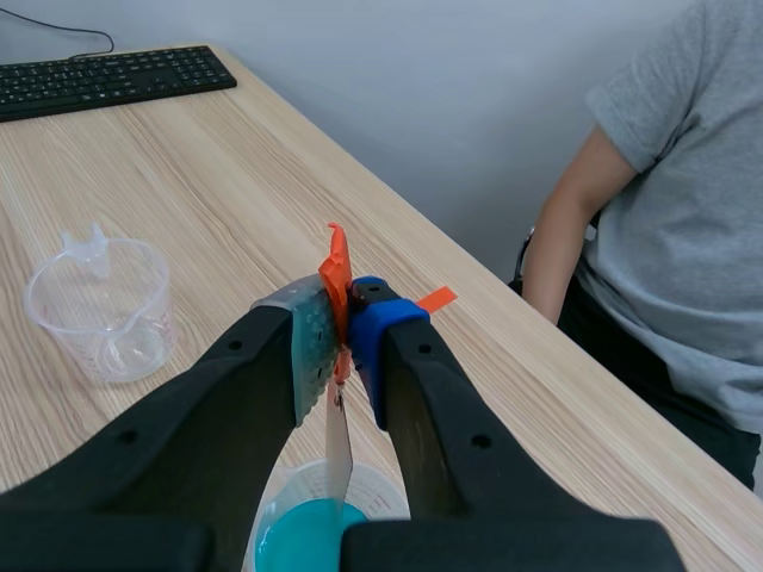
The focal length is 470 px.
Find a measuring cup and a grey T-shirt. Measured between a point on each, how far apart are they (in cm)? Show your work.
Measuring cup: pixel (99, 294), depth ≈ 39.0 cm
Grey T-shirt: pixel (671, 265), depth ≈ 64.1 cm
Difference in the image plane ≈ 63.8 cm
Depth difference = 64.1 - 39.0 = 25.1 cm
Total distance = √(difference in the image plane² + depth difference²) = √(63.8² + 25.1²) = 68.6 cm
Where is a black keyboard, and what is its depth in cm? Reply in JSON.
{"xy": [62, 86], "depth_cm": 62.1}
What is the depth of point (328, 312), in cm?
12.1
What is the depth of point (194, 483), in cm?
7.1
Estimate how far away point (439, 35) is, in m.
0.789
